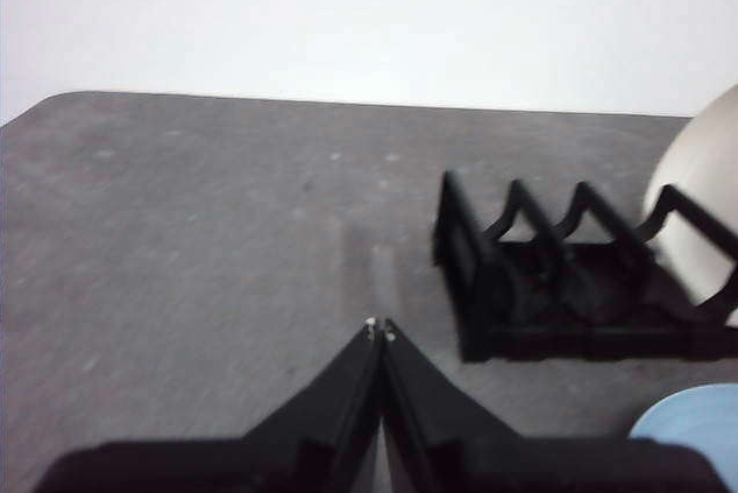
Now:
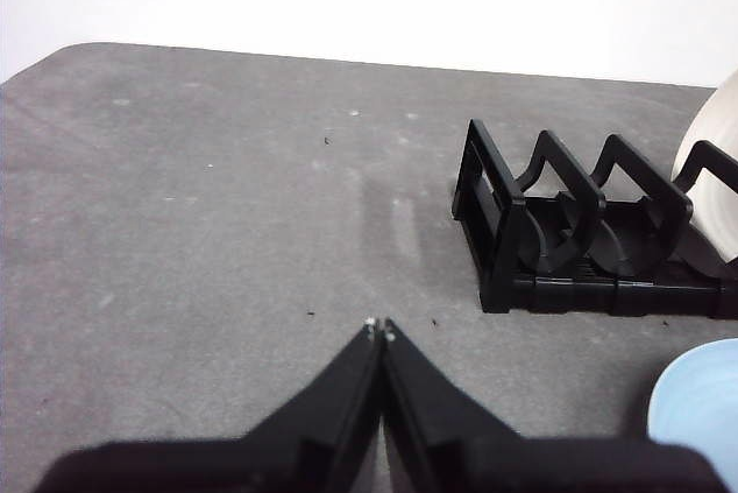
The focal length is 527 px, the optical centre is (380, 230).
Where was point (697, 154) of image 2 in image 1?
[666, 196]
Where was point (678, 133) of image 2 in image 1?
[652, 166]
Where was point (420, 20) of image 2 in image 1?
[399, 61]
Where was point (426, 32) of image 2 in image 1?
[405, 72]
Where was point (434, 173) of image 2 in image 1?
[414, 216]
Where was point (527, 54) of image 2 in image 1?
[504, 90]
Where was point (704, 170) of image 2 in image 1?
[674, 210]
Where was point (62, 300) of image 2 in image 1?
[44, 367]
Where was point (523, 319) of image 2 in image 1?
[501, 369]
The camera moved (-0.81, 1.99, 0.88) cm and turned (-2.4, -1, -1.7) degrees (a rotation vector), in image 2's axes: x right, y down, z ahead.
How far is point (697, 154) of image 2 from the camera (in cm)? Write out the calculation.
Same point in image 1: (666, 196)
Lens distortion: small
Without the rotation = (666, 196) rotated by (2.4, 1, 1.7) degrees = (680, 182)
Shift in y = 182 - 154 = 28 px
Pixels from centre = 182 - 230 = -48 px
Depth = (focal length · move down - pixels from centre · move ahead) / shift = (527 · 1.99 - (-48) · 0.88) / 28 = (1048.73 - (-42.24)) / 28 = 1090.97 / 28 = 39.0 cm
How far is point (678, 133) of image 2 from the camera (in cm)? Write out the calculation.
Same point in image 1: (652, 166)
Lens distortion: small
Without the rotation = (652, 166) rotated by (2.4, 1, 1.7) degrees = (667, 151)
Shift in y = 151 - 133 = 18 px
Pixels from centre = 151 - 230 = -79 px
Depth = (focal length · move down - pixels from centre · move ahead) / shift = (527 · 1.99 - (-79) · 0.88) / 18 = (1048.73 - (-69.52)) / 18 = 1118.25 / 18 = 62.1 cm
